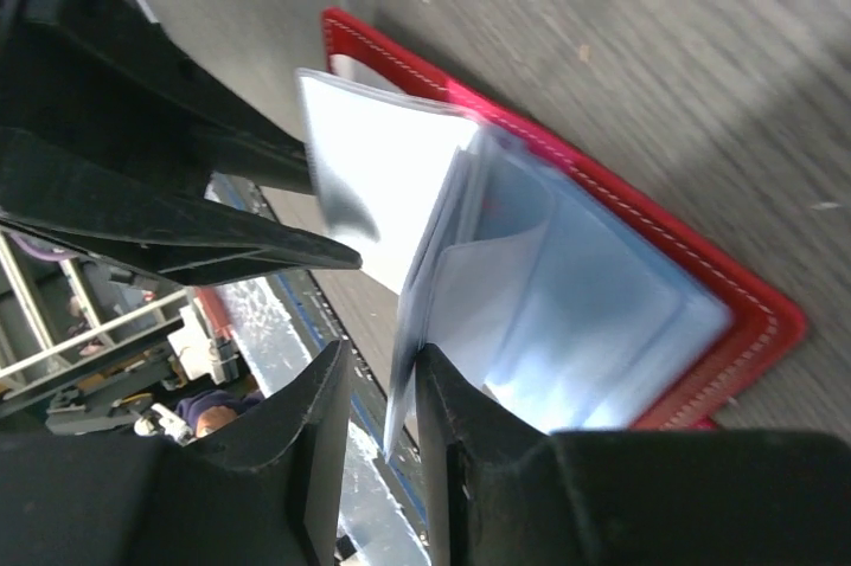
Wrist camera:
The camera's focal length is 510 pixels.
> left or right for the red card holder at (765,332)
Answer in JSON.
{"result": "right"}
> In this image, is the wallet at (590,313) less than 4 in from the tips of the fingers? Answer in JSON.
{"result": true}
